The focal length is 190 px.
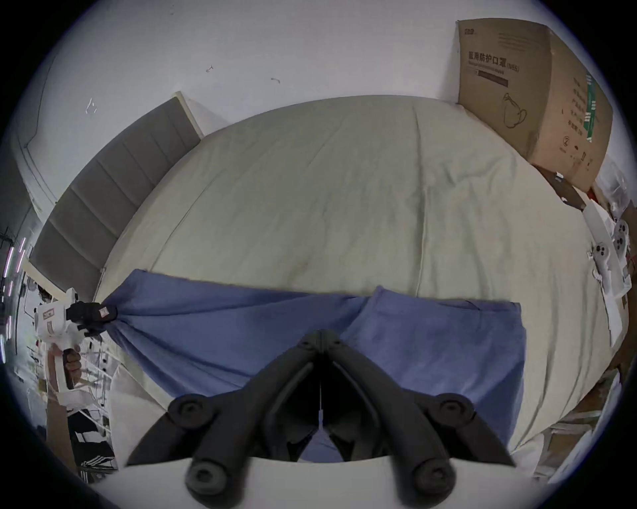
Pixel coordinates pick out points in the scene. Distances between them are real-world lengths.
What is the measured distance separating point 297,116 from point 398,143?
451 millimetres

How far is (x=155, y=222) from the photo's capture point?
410mm

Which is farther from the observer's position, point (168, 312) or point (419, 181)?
point (419, 181)

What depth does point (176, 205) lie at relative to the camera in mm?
414

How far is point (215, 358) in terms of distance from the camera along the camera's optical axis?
0.557 feet

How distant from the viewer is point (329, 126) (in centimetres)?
45.9

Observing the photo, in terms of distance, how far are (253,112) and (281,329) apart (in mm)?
1126

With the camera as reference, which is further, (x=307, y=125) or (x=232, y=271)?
(x=307, y=125)

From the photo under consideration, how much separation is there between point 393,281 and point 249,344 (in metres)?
0.167

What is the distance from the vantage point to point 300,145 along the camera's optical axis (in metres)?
0.417

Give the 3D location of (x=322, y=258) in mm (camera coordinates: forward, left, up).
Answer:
(227, -6, -4)

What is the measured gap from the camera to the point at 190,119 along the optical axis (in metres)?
0.781

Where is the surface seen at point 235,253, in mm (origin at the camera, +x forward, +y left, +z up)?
(263, 123, 3)

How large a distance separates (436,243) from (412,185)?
114mm

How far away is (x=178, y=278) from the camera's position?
0.851 feet

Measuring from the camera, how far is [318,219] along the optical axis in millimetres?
263

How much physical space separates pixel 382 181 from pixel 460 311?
22.5cm

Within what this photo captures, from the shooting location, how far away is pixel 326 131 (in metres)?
0.443

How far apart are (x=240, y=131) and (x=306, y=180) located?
625 mm

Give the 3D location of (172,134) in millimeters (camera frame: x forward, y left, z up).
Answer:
(681, 797, 660)

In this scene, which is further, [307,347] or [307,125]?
[307,125]

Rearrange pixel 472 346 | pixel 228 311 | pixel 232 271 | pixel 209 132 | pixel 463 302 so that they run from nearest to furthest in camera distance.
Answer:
pixel 472 346 < pixel 463 302 < pixel 228 311 < pixel 232 271 < pixel 209 132

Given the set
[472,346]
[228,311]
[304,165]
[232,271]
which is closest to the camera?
[472,346]
